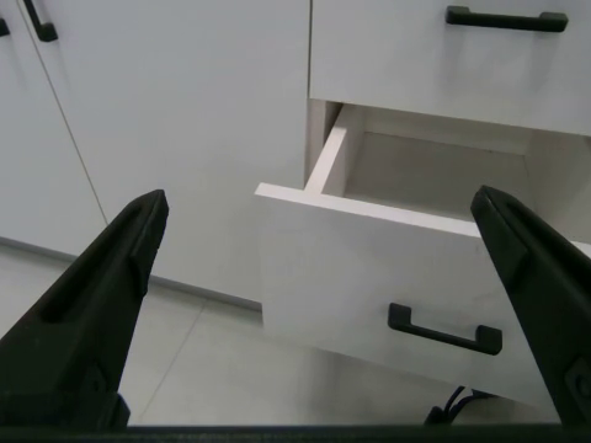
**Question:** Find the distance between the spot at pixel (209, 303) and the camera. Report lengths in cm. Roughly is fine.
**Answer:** Approx. 85 cm.

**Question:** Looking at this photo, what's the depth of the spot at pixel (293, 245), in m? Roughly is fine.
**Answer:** Approx. 0.37 m.

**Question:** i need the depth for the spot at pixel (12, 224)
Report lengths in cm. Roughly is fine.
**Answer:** Approx. 82 cm.

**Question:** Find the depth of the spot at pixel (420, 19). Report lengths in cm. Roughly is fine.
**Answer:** Approx. 40 cm.

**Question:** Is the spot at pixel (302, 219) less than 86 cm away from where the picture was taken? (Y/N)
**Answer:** Y.

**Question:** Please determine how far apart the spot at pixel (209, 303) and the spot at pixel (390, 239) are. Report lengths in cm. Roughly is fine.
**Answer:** Approx. 60 cm.

